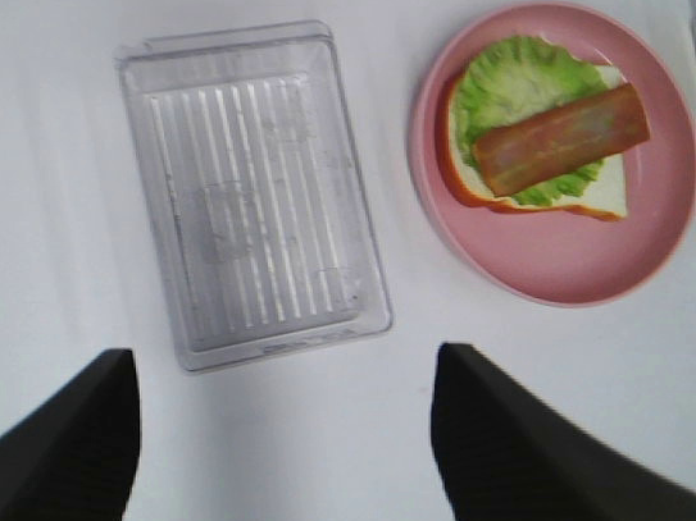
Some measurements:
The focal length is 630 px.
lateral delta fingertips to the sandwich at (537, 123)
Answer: right 17.7 cm
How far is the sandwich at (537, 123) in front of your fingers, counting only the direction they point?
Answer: 32.4 cm
